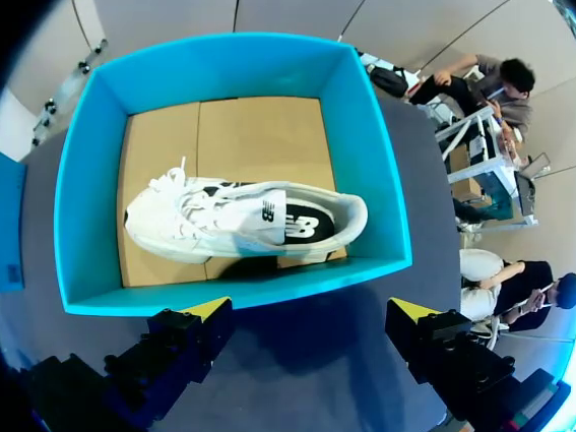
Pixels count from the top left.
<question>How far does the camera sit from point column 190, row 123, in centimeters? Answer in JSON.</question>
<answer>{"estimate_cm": 30}</answer>
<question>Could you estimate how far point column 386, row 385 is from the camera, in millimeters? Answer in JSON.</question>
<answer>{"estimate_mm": 299}</answer>
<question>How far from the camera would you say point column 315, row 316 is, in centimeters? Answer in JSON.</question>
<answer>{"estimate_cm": 30}</answer>
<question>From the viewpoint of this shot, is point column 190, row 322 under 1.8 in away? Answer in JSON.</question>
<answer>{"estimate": false}</answer>
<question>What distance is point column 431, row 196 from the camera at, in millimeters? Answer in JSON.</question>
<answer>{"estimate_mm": 388}</answer>
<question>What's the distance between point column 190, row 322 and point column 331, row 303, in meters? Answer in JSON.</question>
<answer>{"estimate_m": 0.28}</answer>
